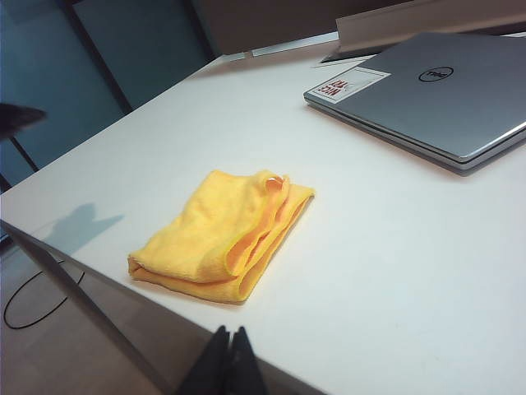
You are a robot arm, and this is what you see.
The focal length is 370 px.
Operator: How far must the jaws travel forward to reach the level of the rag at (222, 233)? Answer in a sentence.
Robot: The remaining forward travel before the fingers are even with the rag at (222, 233) is 0.220 metres.
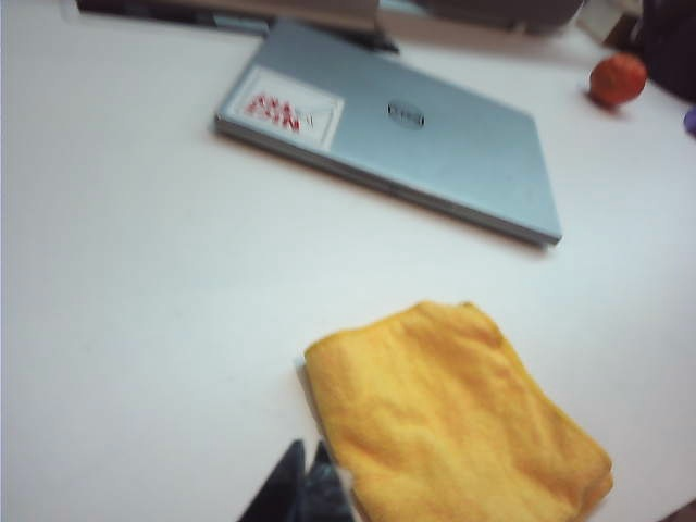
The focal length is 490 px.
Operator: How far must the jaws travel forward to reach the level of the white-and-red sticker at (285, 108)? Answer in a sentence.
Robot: The remaining forward travel before the fingers are even with the white-and-red sticker at (285, 108) is 0.393 metres.
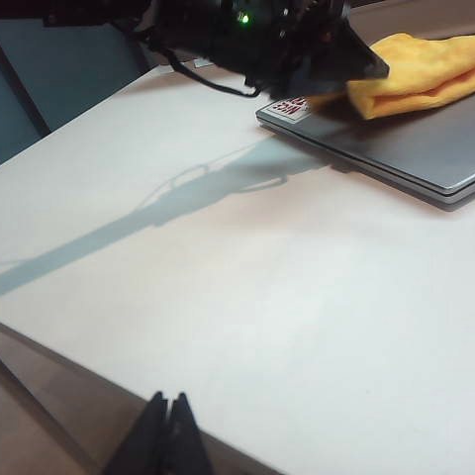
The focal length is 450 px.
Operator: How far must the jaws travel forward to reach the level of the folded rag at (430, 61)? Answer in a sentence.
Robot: The remaining forward travel before the fingers are even with the folded rag at (430, 61) is 0.394 metres.
